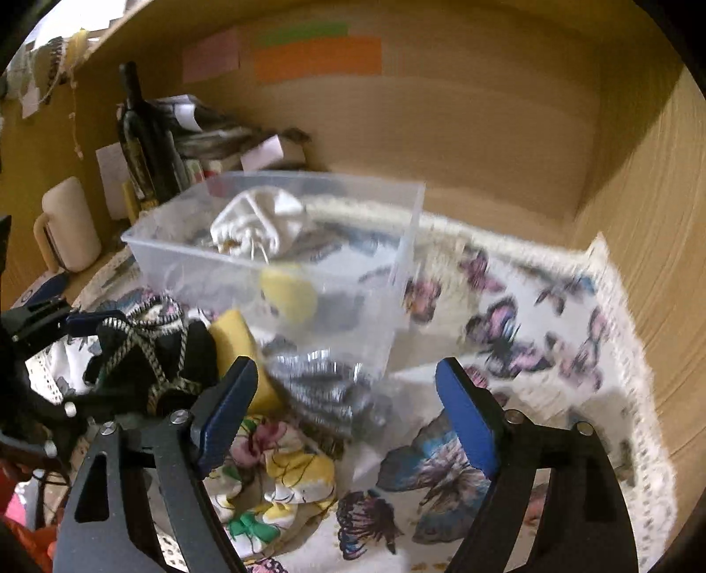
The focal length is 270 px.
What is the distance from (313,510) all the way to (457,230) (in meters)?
0.318

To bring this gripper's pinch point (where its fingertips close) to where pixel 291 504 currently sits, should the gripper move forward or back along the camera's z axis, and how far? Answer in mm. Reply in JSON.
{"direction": "back", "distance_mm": 29}

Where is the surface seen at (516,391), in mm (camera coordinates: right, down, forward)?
(124, 71, 160)

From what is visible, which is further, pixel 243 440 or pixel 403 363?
pixel 403 363

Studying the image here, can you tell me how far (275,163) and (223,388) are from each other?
13.55 inches

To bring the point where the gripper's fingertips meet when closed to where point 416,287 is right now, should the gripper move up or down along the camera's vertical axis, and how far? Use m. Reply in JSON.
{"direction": "up", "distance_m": 0.041}

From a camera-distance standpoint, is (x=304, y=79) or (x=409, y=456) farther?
(x=304, y=79)

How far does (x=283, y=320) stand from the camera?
18.6 centimetres

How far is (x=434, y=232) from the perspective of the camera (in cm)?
30.9

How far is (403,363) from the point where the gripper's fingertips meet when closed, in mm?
72

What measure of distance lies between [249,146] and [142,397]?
35.3 cm

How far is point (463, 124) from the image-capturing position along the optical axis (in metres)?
0.292

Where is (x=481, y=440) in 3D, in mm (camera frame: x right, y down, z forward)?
(41, 45, 66)

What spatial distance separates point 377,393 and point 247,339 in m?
0.090

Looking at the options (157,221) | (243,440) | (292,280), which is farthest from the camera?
(157,221)

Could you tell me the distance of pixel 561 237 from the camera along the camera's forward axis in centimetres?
32.1

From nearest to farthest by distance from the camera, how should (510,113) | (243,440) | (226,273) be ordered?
(243,440), (226,273), (510,113)

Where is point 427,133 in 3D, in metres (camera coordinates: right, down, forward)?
(0.112, -0.220, 0.318)

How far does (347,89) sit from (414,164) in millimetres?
149

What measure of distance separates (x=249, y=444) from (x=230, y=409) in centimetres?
5.5

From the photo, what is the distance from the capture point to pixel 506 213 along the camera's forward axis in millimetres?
343

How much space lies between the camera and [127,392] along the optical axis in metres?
0.108

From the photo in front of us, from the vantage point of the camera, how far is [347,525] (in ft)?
0.317

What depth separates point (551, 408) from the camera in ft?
0.468

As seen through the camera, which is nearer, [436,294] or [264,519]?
[264,519]

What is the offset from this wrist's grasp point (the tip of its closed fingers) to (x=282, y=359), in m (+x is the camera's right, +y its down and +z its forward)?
(-0.035, -0.001, 0.011)

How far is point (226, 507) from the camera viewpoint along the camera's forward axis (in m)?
0.091
